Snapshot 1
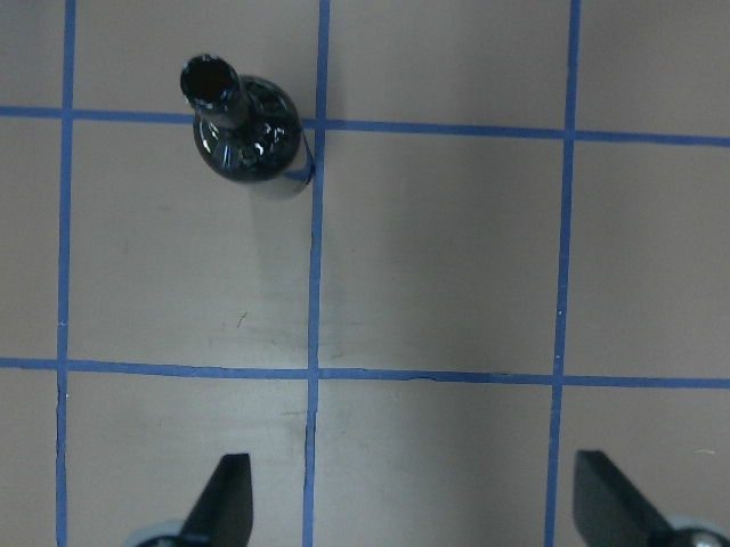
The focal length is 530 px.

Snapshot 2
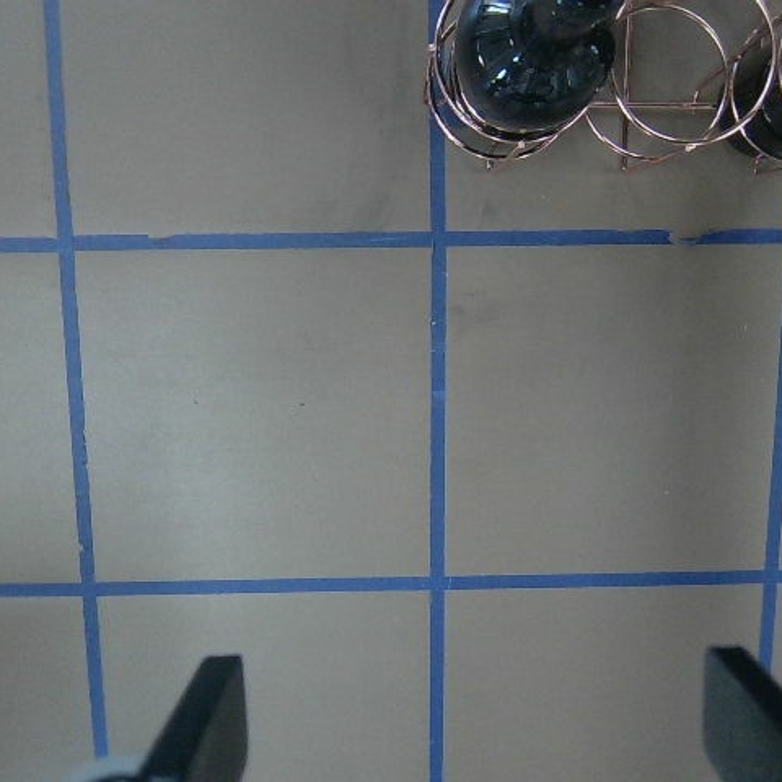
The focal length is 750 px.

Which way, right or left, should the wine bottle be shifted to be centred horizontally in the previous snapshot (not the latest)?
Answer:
right
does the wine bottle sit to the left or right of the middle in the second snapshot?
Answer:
right
